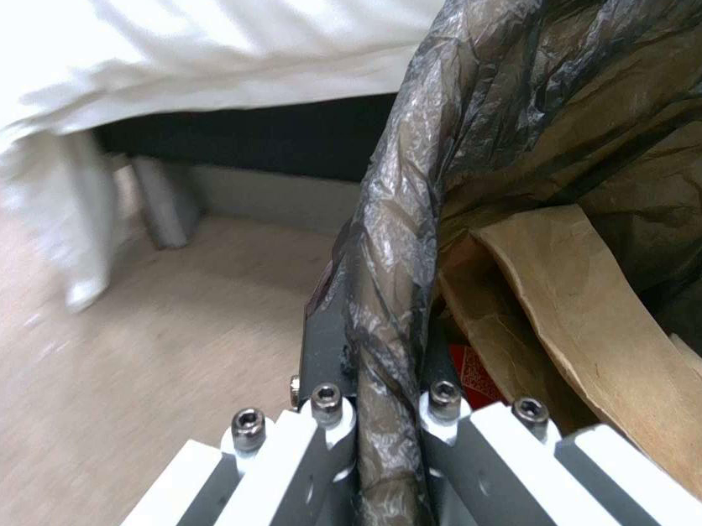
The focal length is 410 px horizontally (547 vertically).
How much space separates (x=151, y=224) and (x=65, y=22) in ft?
1.191

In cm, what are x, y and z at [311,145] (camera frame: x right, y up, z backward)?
(-6.1, 13.4, -61.7)

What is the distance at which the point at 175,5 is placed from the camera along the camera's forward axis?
479 millimetres

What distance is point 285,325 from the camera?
0.712m

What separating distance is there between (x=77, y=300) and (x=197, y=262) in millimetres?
233

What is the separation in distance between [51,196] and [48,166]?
0.143 ft

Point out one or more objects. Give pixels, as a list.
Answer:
- dark crinkled liner (518, 90)
- bin (400, 283)

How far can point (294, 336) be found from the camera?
69.8 cm

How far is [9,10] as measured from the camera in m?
0.519

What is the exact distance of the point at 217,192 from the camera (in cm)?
88.9

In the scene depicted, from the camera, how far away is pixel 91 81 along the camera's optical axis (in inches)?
21.94

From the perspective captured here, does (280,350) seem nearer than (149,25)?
No

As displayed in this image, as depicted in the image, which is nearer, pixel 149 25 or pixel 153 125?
pixel 149 25

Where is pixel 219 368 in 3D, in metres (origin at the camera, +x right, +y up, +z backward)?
(-0.221, -0.133, -0.674)

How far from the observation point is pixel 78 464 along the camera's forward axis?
0.589 m

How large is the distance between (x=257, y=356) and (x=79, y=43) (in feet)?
1.415

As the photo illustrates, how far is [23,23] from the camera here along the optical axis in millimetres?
521

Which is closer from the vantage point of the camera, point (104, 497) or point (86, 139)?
point (104, 497)
